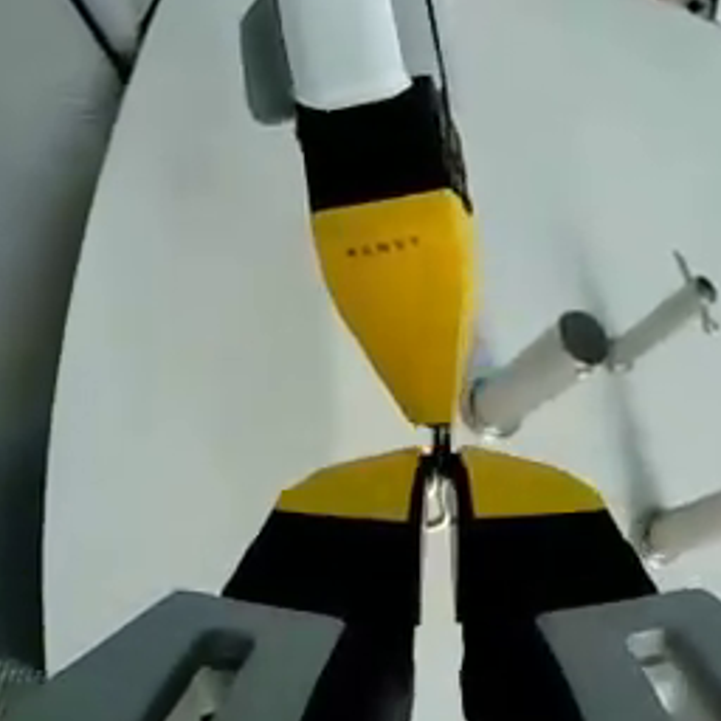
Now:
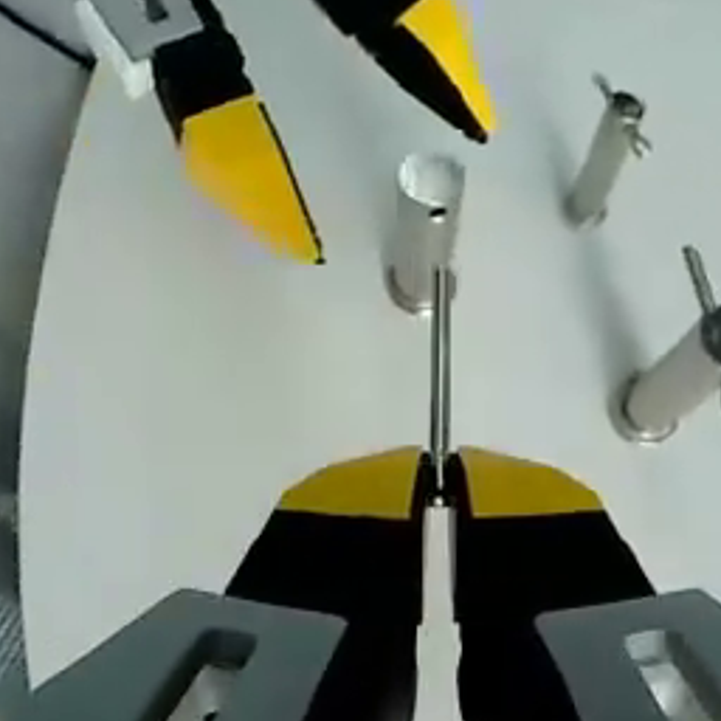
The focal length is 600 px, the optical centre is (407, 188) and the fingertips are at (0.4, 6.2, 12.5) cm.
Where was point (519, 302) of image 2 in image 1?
[566, 433]
